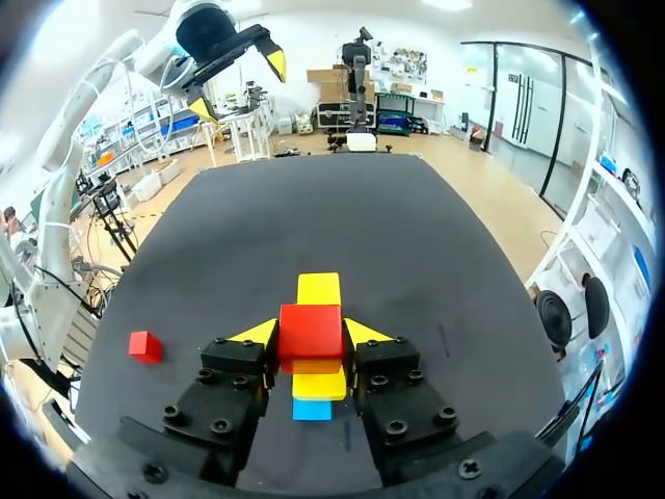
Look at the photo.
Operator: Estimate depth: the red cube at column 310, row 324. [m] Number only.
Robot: 0.097
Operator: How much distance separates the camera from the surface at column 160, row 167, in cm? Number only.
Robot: 241.1
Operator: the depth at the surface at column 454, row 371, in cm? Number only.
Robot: 16.5
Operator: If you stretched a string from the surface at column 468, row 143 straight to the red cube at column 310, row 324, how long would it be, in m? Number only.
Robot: 4.533
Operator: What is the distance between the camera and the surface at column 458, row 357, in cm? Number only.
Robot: 17.5
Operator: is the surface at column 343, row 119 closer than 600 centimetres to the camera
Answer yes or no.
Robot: yes
